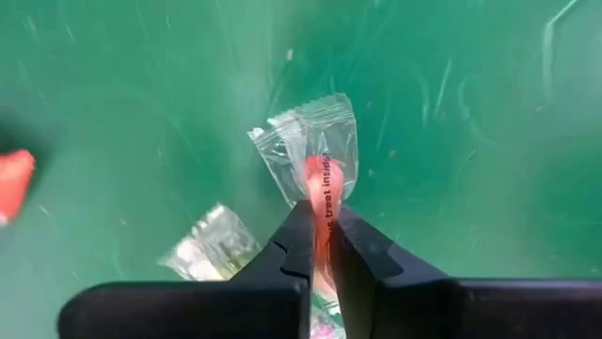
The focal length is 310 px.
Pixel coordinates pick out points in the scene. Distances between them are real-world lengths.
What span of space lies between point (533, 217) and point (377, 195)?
0.063 m

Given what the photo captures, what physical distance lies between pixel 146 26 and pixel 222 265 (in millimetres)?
89

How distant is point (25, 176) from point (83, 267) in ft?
0.137

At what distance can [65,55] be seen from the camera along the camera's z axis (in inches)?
4.11

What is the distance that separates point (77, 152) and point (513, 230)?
170 mm

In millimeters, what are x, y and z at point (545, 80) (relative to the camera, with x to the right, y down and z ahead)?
(86, -30, 106)

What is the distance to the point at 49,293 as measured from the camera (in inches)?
5.01

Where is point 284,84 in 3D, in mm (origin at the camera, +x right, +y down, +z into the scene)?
(-5, -29, 106)

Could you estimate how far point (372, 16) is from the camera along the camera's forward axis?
0.332 feet

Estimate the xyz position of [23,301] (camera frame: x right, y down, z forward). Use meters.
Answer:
(-0.117, 0.057, 0.128)

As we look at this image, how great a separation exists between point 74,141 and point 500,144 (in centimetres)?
15.7

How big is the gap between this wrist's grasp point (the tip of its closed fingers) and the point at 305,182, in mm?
16

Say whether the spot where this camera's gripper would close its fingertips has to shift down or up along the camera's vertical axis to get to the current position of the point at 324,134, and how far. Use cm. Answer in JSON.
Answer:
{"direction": "up", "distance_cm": 3.0}

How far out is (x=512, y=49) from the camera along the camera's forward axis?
0.103 meters

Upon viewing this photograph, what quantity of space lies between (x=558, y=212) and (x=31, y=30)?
202mm

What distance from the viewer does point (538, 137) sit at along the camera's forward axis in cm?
11.1

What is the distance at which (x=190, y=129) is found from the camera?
11.0 centimetres

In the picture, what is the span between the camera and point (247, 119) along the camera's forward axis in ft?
0.359

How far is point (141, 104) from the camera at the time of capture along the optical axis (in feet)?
0.355

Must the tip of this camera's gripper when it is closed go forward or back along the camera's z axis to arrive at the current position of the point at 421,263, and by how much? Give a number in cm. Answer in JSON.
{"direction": "back", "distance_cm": 4.4}

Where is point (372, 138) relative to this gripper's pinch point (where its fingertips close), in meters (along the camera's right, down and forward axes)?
(0.016, -0.029, 0.002)

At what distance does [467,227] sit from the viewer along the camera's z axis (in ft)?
0.392
